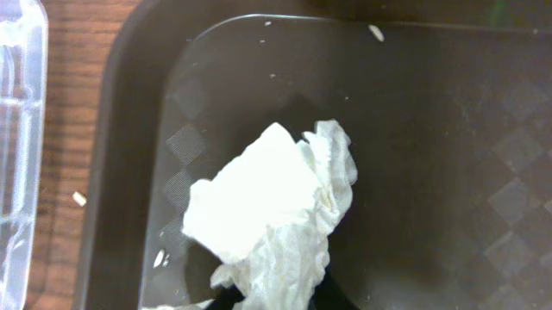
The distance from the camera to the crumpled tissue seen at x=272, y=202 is 8.5 cm.
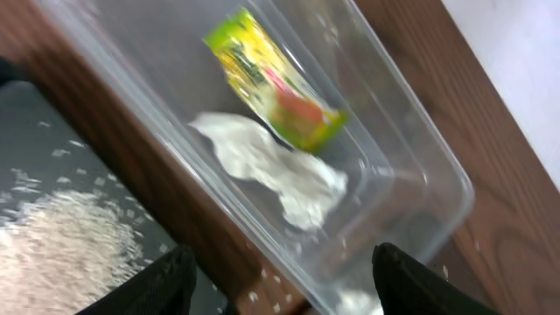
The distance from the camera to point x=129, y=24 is 22.3 cm.
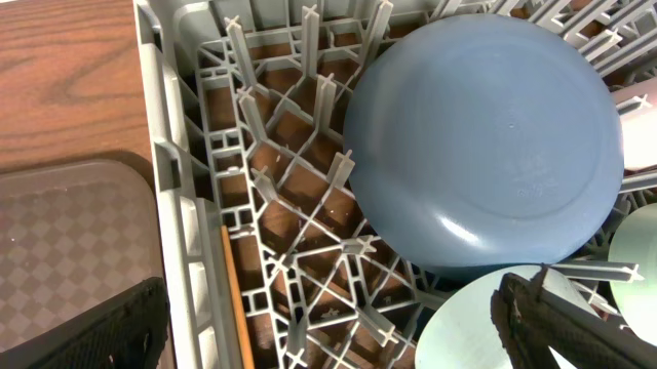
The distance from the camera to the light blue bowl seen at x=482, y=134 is 20.2 cm.
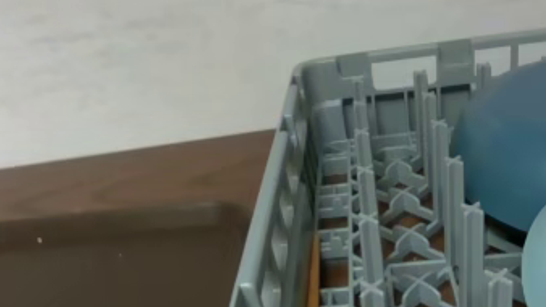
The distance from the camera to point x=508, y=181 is 29.6 cm.
